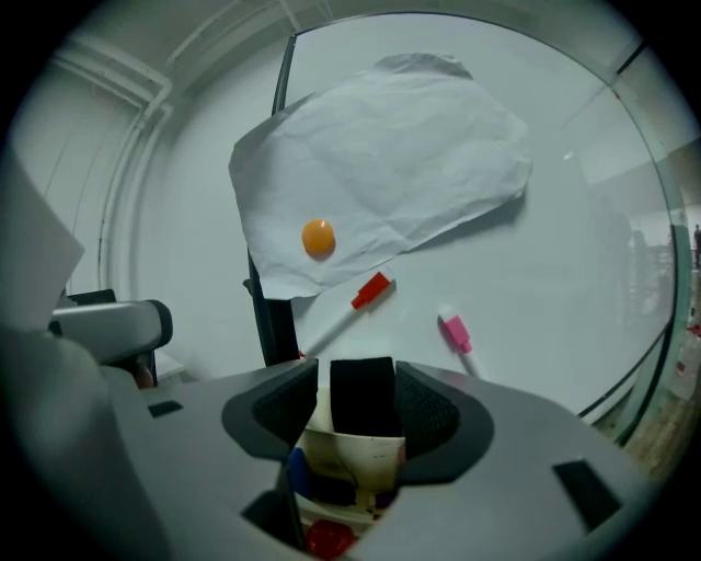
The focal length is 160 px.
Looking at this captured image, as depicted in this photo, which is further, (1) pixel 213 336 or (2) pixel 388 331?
(1) pixel 213 336

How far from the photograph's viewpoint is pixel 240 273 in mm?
226

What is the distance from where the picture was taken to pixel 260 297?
0.154 meters

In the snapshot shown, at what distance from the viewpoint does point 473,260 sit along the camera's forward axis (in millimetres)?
120

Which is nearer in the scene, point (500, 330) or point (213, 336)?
point (500, 330)

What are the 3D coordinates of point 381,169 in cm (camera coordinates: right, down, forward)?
(2.4, -9.6, 12.6)

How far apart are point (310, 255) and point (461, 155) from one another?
160 mm

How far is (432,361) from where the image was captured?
13.0 centimetres

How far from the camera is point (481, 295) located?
0.119 metres

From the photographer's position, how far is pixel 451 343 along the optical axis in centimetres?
12.6

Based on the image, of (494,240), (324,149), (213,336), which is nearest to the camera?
(494,240)

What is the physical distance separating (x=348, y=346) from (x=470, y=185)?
6.81 inches

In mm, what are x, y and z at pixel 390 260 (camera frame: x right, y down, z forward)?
(30, -17, 134)

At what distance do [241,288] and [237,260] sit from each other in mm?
50

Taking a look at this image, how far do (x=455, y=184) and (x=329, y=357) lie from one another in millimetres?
189

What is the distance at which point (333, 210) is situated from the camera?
5.51 inches

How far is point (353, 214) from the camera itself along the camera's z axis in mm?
136
